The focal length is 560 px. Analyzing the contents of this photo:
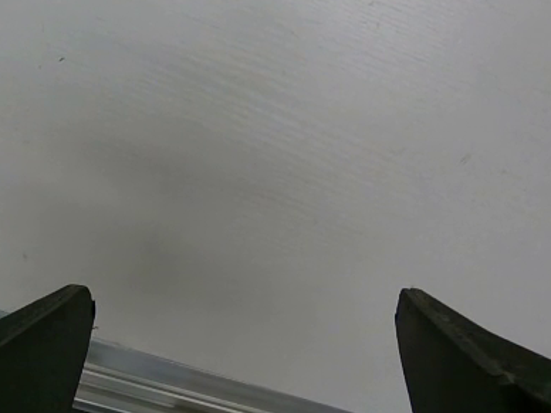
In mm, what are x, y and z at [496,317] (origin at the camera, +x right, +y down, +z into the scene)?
(152, 76, 383)

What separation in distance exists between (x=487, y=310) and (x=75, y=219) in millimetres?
279

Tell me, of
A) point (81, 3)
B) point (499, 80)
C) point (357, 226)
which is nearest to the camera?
point (81, 3)

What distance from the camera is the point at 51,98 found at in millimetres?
317

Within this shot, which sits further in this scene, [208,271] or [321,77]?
[208,271]

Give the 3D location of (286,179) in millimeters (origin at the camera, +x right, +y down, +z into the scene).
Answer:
(6, -16, 340)

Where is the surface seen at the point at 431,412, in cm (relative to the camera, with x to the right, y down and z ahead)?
(3.3, 4.4, 11.6)

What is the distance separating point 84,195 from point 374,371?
0.762 feet

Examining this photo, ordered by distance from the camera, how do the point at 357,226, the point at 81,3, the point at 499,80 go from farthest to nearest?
the point at 357,226 → the point at 499,80 → the point at 81,3

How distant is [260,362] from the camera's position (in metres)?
0.388

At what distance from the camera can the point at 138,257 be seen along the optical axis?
355 millimetres

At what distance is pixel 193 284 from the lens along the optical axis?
0.364m

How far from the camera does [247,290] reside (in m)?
0.367

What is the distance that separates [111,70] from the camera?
31.3cm

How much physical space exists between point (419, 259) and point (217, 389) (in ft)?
0.559

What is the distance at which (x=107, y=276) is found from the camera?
359mm

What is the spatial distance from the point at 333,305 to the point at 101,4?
0.231 m

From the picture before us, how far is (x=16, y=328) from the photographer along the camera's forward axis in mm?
107

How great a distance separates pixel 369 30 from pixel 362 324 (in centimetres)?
19.0

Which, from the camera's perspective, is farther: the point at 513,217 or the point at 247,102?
the point at 513,217

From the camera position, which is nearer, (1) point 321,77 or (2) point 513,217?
(1) point 321,77

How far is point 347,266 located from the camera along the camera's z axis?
364 millimetres

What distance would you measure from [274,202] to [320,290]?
2.74 inches
